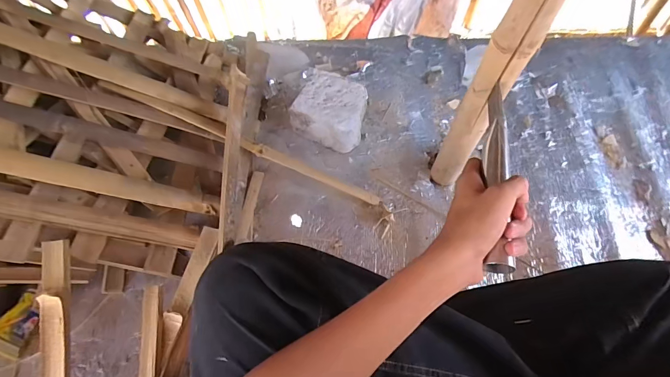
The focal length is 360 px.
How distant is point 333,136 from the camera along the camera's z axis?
657 millimetres

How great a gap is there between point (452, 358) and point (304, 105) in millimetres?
462

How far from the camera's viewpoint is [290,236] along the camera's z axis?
606mm

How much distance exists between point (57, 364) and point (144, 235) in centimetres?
18.4

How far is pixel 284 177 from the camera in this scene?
65.3 cm

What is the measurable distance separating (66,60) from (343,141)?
18.78 inches

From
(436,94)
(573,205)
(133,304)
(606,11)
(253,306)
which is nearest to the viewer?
(253,306)

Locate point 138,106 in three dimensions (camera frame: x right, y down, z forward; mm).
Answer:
(-331, -139, 605)

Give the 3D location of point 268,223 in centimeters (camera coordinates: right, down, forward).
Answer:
(-11.7, 6.1, 62.7)

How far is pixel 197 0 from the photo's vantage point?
1571 millimetres

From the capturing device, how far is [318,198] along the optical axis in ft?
2.110

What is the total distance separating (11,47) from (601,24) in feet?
6.117

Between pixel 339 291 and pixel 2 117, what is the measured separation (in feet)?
1.797

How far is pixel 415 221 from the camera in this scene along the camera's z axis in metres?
0.623

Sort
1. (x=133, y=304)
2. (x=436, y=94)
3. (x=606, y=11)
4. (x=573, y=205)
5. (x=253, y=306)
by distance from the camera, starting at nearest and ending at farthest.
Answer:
(x=253, y=306) < (x=133, y=304) < (x=573, y=205) < (x=436, y=94) < (x=606, y=11)

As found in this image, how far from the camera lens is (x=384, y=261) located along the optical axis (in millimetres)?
592

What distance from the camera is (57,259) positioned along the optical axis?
476mm

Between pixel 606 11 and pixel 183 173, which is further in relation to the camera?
pixel 606 11

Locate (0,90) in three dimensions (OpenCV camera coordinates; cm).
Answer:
(-50.9, -14.9, 54.4)

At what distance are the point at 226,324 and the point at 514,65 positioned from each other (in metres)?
0.432

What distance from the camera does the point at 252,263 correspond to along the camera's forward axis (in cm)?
36.9

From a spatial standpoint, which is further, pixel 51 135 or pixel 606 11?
pixel 606 11

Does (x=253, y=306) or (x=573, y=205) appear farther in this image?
(x=573, y=205)
